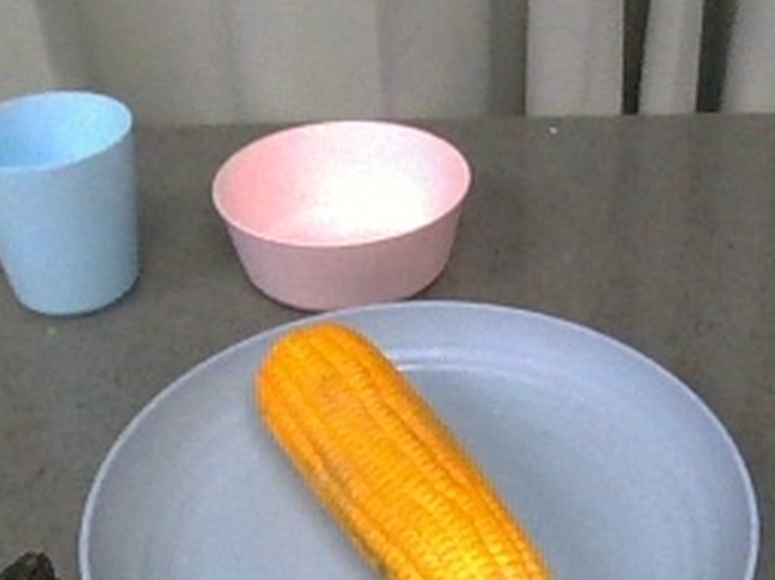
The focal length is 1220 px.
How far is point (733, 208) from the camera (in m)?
0.629
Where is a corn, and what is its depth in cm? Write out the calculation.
Position in the image: (347, 417)
Opposite edges: (354, 538), (463, 451)
Size in pixels = sqrt((463 - 354)**2 + (538 - 451)**2) = 139 px
True size ~ 4.5 cm
Depth = focal length * true size / size in pixels = 1220 * 4.5 / 139 = 39.5 cm
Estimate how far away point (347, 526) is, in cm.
39.5
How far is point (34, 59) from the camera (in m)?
0.704
